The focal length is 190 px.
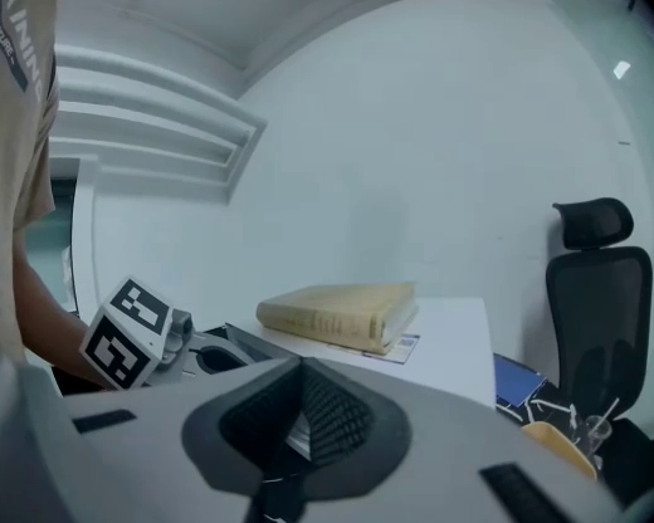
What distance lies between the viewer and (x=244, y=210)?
3.926ft

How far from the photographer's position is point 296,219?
973 mm

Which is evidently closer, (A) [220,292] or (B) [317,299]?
(B) [317,299]

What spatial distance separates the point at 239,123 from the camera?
1.077m

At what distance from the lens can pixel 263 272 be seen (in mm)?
1127

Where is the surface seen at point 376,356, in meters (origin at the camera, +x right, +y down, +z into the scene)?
(0.052, 0.097, 0.182)

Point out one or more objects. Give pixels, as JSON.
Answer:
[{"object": "chair", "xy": [596, 307]}]

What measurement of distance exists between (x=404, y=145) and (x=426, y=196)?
23.3cm

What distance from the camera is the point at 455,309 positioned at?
271 mm

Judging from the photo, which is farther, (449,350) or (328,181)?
(328,181)

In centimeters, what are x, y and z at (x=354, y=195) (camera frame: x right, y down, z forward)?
(12.2, -28.9, 80.9)

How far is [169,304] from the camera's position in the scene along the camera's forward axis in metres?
0.160

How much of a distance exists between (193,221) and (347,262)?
105.6 cm

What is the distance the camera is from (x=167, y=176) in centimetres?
94.2

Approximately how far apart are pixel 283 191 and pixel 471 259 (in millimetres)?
938

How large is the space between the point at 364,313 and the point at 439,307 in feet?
0.606

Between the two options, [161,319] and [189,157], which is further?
[189,157]

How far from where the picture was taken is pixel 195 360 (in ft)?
0.519
